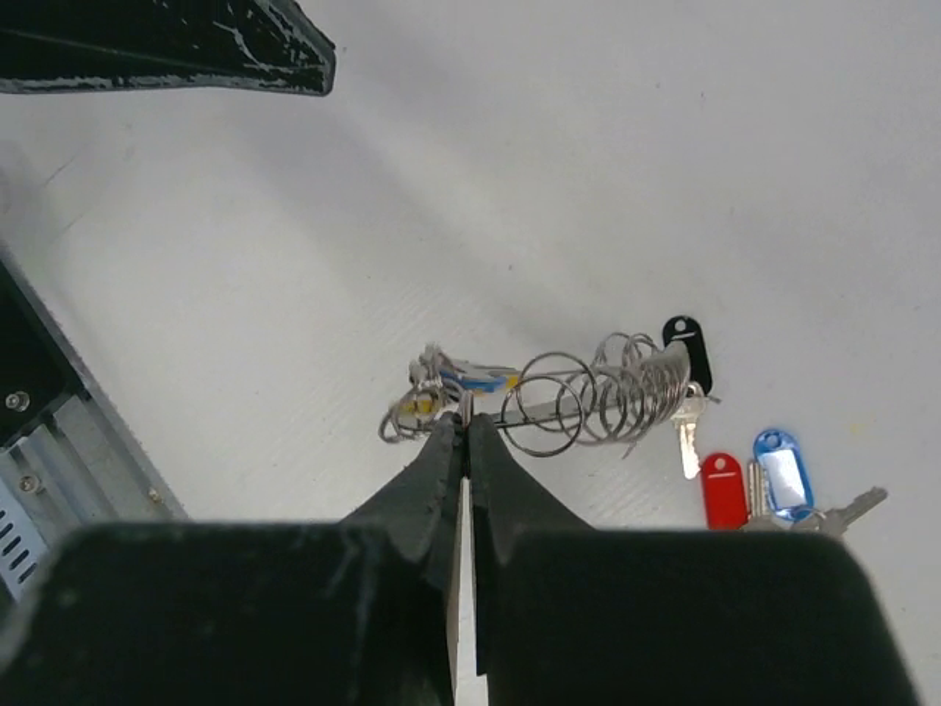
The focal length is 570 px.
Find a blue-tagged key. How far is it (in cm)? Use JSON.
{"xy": [775, 447], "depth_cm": 31.1}
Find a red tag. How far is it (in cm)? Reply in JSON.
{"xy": [721, 471], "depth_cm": 31.2}
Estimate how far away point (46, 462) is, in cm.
38.0
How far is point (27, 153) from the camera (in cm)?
41.7
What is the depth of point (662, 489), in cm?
31.8
